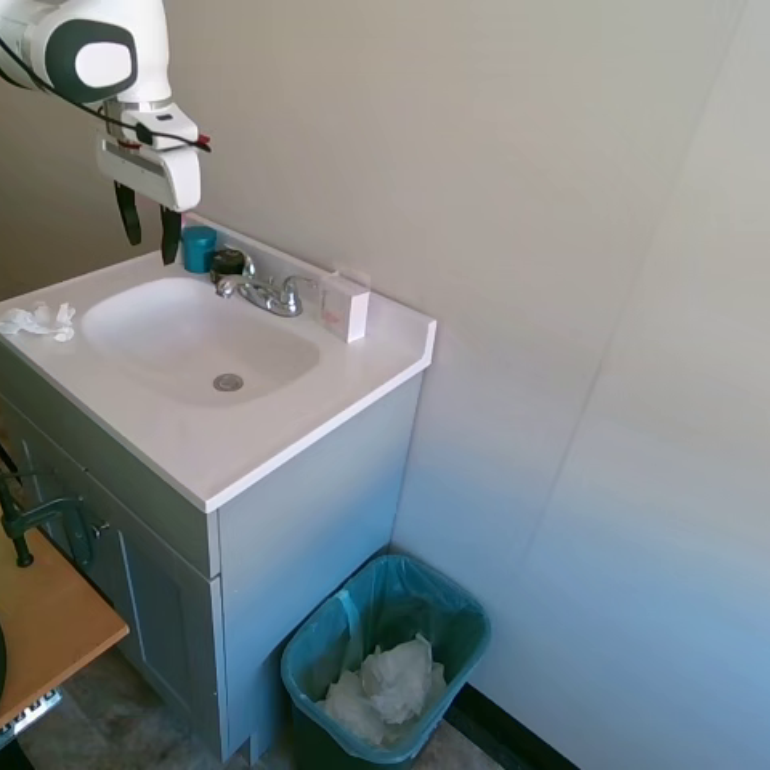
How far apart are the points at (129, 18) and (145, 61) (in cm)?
4.7
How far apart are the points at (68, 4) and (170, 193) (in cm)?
22.6
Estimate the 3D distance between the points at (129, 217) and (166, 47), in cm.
24.6
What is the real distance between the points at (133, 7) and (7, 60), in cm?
15.8
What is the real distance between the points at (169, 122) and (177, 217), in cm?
12.7
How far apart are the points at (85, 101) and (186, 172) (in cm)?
13.9
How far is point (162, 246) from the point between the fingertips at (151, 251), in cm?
5.4
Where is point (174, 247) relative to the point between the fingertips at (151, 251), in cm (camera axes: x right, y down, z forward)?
4.1, 0.4, -3.9
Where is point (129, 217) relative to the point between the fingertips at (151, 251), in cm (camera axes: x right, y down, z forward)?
-3.1, -4.8, -0.7
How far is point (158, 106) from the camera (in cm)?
78.0
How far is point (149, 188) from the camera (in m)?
0.833
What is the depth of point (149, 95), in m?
0.768
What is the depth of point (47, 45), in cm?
66.3
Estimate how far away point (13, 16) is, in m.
0.700
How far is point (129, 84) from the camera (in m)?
0.729
